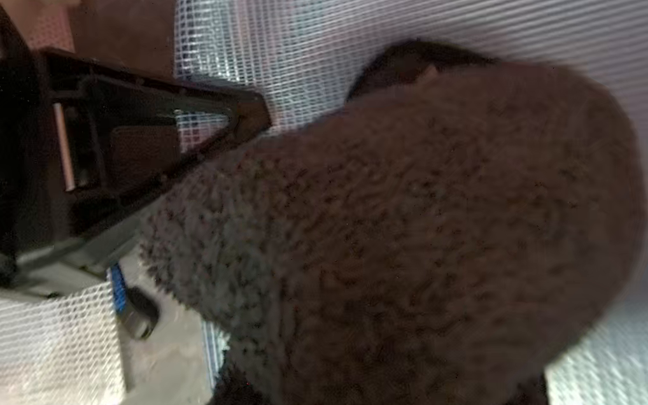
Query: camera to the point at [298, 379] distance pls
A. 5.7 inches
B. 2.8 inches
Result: B.
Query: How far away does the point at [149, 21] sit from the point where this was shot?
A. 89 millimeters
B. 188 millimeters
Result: B.
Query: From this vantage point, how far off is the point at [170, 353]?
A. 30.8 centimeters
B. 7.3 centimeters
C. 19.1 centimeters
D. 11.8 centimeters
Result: C.
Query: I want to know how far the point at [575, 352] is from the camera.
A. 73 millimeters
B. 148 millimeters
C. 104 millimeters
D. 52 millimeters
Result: B.
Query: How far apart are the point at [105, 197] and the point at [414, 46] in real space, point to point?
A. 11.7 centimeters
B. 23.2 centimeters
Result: A.
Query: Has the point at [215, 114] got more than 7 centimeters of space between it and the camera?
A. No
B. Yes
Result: B.
